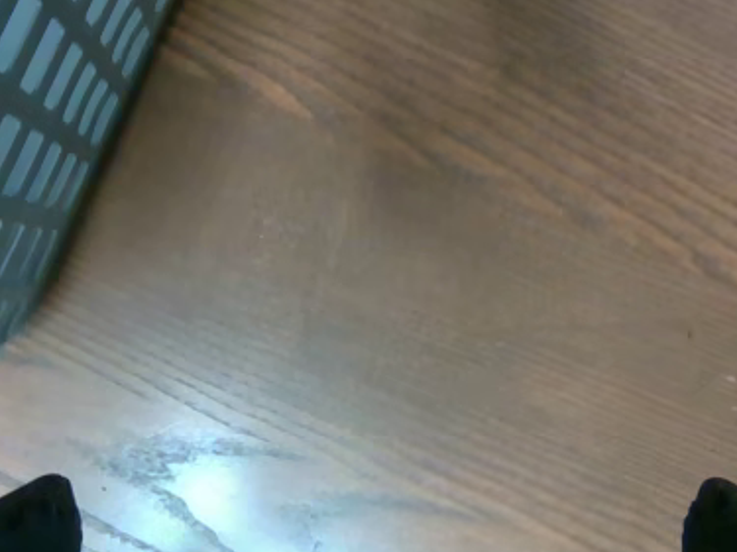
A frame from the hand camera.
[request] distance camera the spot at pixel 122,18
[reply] The spot at pixel 122,18 sits about 27.4 centimetres away.
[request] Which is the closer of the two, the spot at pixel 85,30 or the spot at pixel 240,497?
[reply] the spot at pixel 85,30
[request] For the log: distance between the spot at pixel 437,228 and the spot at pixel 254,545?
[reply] Just about 20.9 centimetres.
